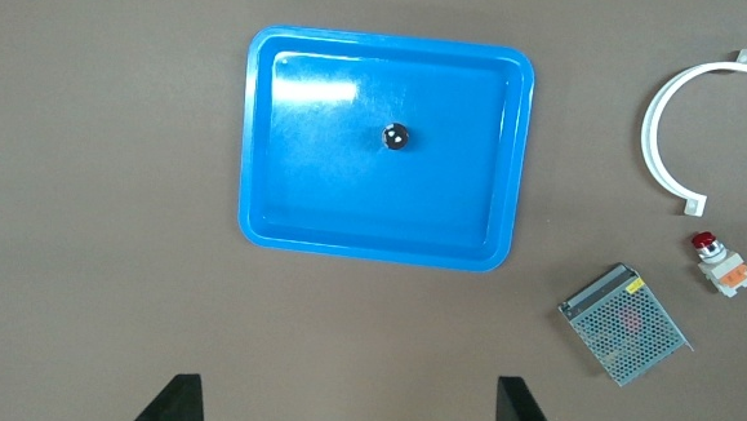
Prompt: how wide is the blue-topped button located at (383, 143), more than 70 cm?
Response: nope

